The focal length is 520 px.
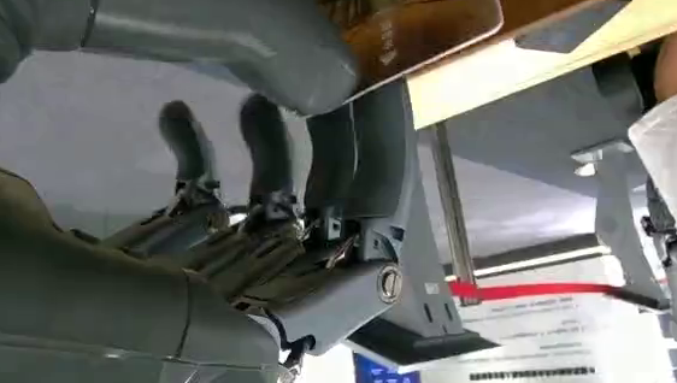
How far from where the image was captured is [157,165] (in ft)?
8.64

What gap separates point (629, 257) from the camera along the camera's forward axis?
10.351 feet

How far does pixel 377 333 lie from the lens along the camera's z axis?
4.275 ft

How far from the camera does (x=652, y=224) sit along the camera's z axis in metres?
1.73
